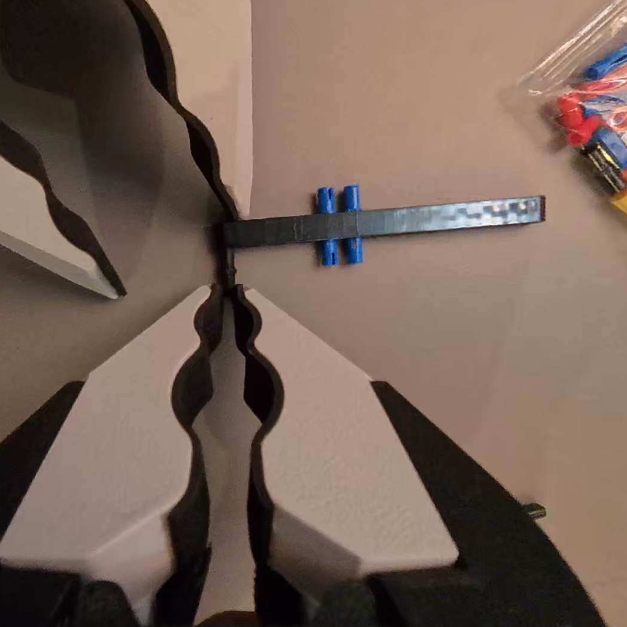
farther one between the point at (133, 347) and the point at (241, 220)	The point at (241, 220).
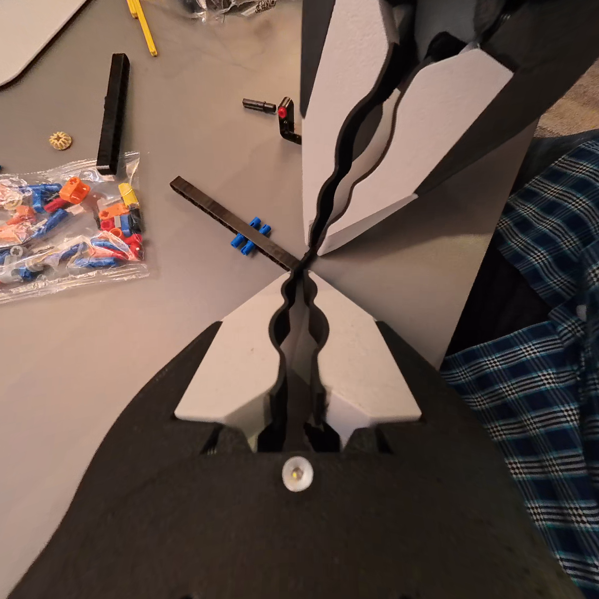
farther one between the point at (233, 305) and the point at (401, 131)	The point at (233, 305).
